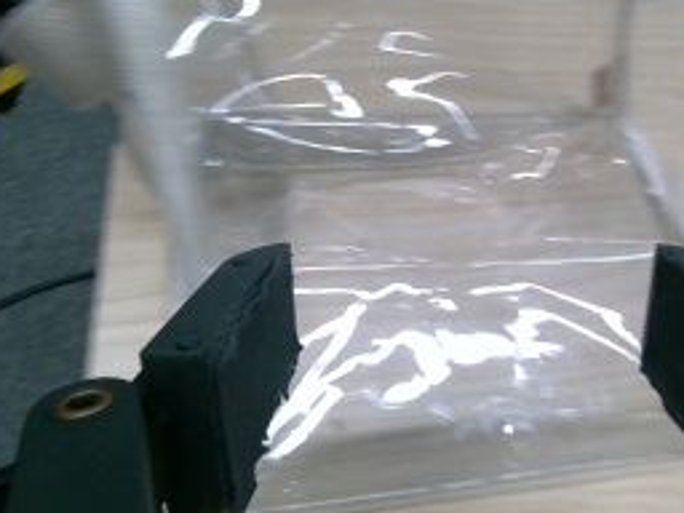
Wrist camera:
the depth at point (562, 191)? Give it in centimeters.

29.5

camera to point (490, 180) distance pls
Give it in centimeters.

29.8

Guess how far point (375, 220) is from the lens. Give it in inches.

11.0

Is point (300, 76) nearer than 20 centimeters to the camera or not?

no

